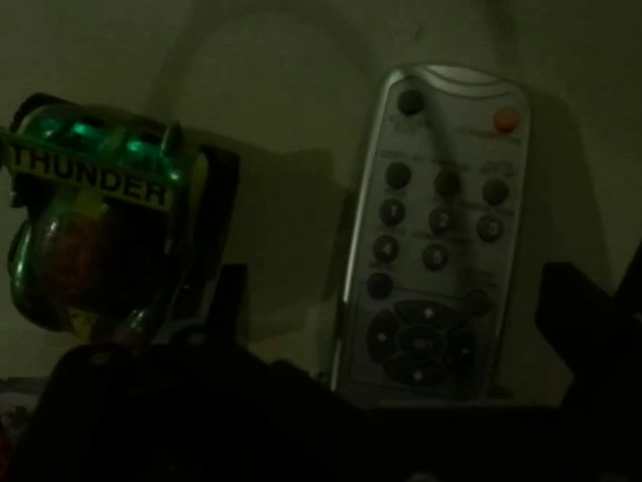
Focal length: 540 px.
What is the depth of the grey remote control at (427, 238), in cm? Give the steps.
Real size ≈ 4.6 cm
Endpoints: (353, 227), (514, 252)
Size in the image = √((514 − 353)² + (252 − 227)²) = 163 px
Depth = focal length × real size / size in the image = 540 × 4.6 / 163 = 15.2 cm
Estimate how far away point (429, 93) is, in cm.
15.4
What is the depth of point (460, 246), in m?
0.153
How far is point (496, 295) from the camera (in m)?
0.154
